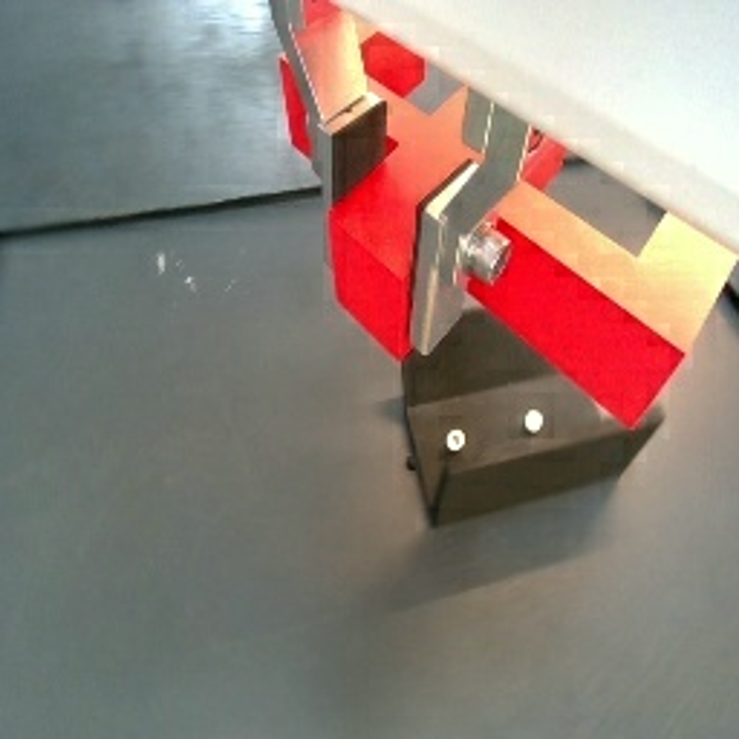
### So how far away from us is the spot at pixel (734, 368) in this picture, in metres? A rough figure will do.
0.31 metres

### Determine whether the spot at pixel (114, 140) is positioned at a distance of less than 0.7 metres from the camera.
Yes

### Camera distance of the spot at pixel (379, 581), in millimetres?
237 millimetres

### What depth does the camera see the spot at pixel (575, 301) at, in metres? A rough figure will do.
0.14 metres

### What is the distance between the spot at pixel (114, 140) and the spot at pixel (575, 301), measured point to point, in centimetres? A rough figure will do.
36 centimetres

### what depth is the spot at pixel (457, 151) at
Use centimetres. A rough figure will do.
16 centimetres

